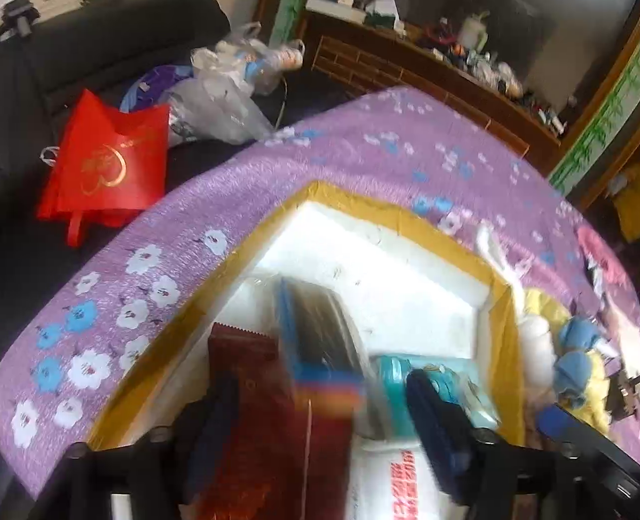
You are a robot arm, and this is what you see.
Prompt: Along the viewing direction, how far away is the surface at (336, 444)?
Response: 4.9 inches

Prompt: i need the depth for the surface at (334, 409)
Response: 5.3 inches

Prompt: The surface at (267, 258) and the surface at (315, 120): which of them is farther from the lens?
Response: the surface at (315, 120)

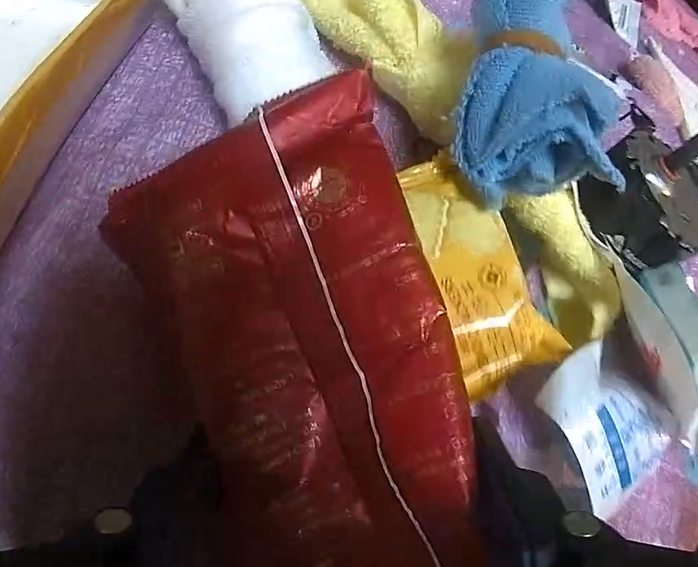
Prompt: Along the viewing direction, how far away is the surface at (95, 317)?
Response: 4.8 inches

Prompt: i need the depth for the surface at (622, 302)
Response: 6.0 inches

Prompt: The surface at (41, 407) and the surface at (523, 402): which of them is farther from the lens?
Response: the surface at (523, 402)

